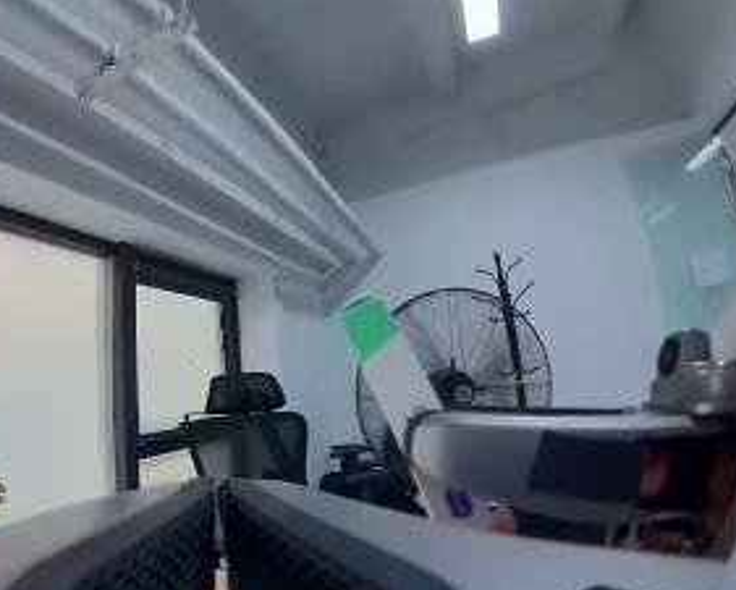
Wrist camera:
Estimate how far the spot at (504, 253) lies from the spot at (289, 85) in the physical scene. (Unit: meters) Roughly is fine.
They're about 2.1m apart.
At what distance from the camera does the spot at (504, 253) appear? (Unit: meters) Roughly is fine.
About 3.1m from the camera.
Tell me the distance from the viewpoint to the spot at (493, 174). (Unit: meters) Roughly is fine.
Maybe 3.2m.
